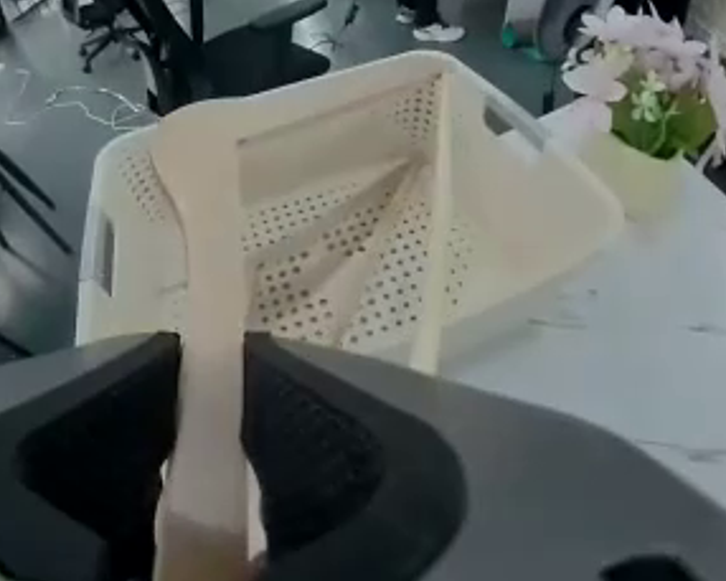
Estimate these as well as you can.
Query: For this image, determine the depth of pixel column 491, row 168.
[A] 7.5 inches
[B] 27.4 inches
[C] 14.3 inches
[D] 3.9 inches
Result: C
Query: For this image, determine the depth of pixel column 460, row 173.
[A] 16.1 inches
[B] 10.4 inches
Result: A
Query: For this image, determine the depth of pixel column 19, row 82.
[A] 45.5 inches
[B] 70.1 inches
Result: B
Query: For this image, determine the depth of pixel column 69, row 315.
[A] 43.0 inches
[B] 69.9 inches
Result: A
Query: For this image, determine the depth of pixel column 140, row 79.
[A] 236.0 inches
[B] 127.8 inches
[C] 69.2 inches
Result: C
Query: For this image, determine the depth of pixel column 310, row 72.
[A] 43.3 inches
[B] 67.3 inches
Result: A
